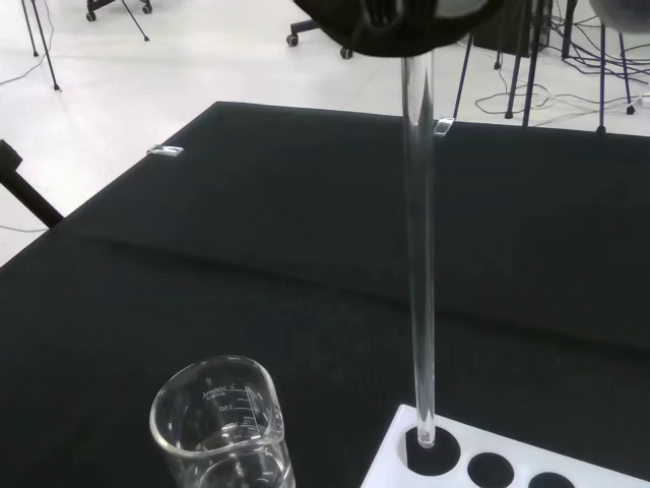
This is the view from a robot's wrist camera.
Input: nearer the camera? pixel (297, 22) or pixel (618, 108)
Output: pixel (618, 108)
Input: What's the z-distance of pixel (383, 473) from the camera? Spell it out.
Output: twelve inches
Input: Depth reading at pixel (547, 177)? Spell it out.
Output: twenty-six inches
Input: closest to cam between pixel (373, 268) and pixel (469, 186)?
Output: pixel (373, 268)
Input: Looking at this photo, what's the depth of pixel (14, 31)? Spell it out.
Output: one hundred fifty-two inches
Input: Determine the distance from pixel (297, 22) to pixel (547, 177). Spell it out.
Output: one hundred nineteen inches
